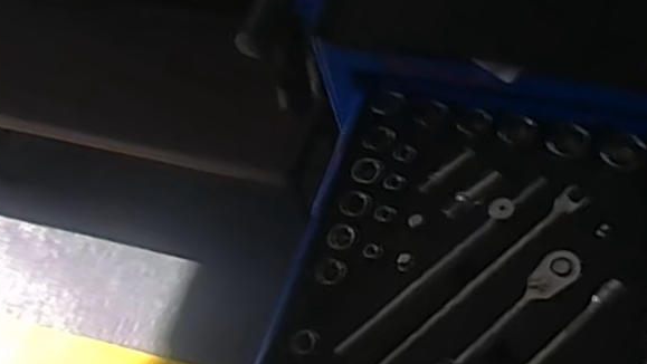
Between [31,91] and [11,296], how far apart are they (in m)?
0.484

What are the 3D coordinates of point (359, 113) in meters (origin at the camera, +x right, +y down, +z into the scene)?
(0.037, -0.067, 0.686)

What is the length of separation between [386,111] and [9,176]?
150.2 centimetres

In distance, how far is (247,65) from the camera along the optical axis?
6.612 feet

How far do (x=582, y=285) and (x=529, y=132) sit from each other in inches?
6.26

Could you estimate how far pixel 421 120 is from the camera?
67.7 centimetres

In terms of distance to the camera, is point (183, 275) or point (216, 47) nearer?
point (183, 275)

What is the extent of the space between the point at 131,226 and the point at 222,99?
0.433 metres

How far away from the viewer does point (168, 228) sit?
6.841 feet

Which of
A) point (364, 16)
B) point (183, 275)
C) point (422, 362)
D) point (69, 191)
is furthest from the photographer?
point (69, 191)

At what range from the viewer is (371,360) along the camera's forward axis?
57.7 centimetres

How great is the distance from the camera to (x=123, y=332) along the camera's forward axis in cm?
161.4

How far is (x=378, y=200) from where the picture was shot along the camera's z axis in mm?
641

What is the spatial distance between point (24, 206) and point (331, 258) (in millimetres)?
1628

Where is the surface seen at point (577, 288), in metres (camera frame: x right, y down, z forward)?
(0.216, 0.091, 0.566)

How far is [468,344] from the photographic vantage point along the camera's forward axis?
56.7cm

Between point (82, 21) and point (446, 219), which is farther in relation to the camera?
point (82, 21)

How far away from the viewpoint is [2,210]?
79.46 inches

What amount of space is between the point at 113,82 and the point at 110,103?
0.061 m

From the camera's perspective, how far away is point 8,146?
1.830 meters

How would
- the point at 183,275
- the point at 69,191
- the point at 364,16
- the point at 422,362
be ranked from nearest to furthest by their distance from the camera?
the point at 422,362 → the point at 364,16 → the point at 183,275 → the point at 69,191

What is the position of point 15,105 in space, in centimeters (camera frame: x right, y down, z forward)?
(-71.9, -18.4, 181.9)

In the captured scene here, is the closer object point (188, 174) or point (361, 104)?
point (361, 104)
